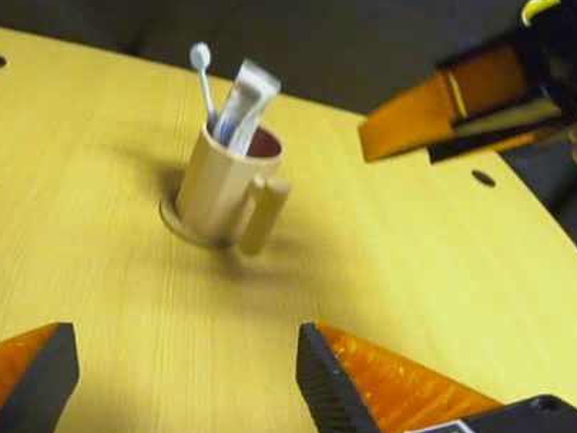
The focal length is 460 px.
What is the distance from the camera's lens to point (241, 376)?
0.315 meters

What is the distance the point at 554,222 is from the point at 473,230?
281mm

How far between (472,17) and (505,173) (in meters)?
0.363

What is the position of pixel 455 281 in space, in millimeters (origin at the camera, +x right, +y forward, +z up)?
(198, 513, -93)

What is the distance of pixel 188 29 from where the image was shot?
607 millimetres

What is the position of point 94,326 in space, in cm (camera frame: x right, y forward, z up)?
(-13.1, 29.6, -9.5)

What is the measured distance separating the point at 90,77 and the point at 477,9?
0.621 meters

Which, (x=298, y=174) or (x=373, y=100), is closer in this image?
(x=298, y=174)

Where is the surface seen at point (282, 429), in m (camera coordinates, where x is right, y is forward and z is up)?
(0.004, 0.292, -0.172)

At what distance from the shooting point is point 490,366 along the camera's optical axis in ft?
1.335

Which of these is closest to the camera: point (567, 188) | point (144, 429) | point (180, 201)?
point (144, 429)

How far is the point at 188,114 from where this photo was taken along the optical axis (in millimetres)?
575

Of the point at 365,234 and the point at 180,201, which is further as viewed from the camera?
the point at 365,234

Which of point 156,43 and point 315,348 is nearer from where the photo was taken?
point 315,348

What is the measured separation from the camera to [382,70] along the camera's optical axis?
2.320 ft

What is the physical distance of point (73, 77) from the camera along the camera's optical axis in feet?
1.739

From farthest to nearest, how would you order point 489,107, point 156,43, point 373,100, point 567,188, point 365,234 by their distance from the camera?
point 567,188 > point 373,100 > point 156,43 > point 365,234 > point 489,107

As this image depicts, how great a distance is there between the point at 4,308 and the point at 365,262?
1.138ft

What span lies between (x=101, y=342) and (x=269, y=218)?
0.562 ft

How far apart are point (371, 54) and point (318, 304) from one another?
1.570 feet

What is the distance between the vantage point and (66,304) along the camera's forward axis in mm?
299

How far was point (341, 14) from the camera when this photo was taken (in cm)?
61.6

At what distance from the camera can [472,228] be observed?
0.634 meters
